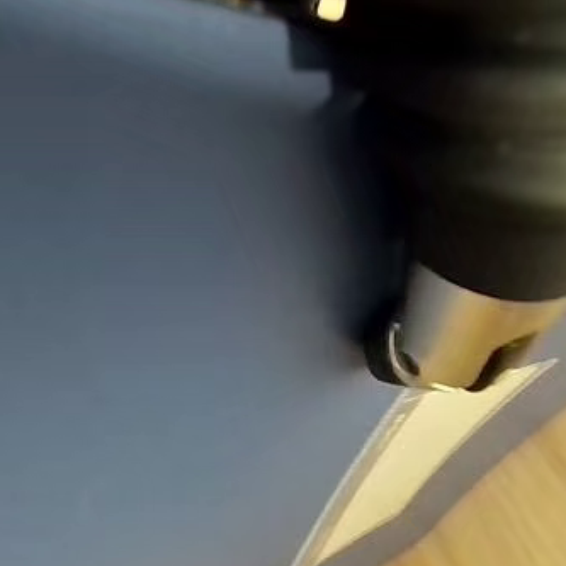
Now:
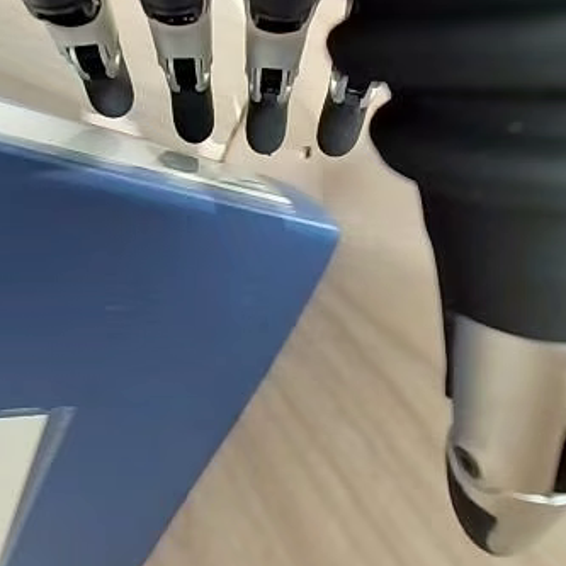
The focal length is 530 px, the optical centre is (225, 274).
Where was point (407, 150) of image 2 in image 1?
on the gripper
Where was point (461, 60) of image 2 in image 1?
on the gripper
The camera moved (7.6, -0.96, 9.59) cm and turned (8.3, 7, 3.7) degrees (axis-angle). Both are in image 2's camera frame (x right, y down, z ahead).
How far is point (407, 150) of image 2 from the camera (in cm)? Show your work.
Match in image 1: it moves with the camera, so can't triangulate
Depth: about 5.9 cm
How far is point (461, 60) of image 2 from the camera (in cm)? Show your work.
Match in image 1: it moves with the camera, so can't triangulate
Depth: about 5.0 cm
